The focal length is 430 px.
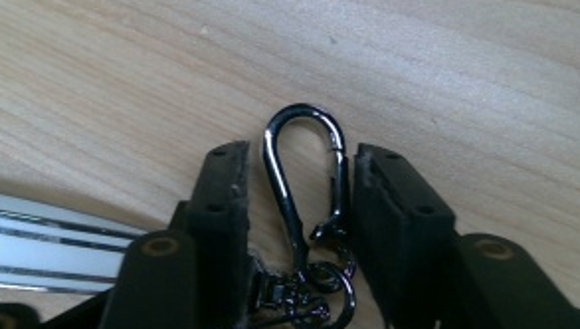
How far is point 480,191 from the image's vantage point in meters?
0.114

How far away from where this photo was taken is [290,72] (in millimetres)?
110

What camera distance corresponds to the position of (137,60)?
0.354 ft

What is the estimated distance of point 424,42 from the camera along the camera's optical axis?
0.370ft

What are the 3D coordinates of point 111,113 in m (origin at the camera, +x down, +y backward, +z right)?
(-0.013, -0.107, -0.045)

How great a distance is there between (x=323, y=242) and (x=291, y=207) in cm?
1.1

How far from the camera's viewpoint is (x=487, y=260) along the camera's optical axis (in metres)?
0.067

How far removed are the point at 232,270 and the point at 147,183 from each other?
0.154 ft

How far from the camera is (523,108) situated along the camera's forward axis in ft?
0.376

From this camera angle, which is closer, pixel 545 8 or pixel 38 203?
pixel 38 203

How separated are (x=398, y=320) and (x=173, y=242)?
40mm

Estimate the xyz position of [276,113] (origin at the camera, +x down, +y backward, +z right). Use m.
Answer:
(-0.013, -0.109, -0.004)

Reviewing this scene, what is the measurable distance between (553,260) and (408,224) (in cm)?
6.8

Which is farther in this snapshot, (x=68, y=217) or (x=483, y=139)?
(x=483, y=139)

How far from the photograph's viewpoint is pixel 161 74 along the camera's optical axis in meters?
0.108

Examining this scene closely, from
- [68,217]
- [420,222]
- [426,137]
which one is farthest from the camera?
[426,137]

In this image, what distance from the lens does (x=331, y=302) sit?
0.097 m

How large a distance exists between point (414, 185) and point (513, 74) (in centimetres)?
5.8

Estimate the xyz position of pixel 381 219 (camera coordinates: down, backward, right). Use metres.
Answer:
(0.010, -0.079, 0.016)

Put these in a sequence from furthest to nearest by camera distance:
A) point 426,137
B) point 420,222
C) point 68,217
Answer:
point 426,137 > point 68,217 > point 420,222

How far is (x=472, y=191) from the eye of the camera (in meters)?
0.114

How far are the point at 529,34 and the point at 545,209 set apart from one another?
0.046 metres

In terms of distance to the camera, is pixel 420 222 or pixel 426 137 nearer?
pixel 420 222
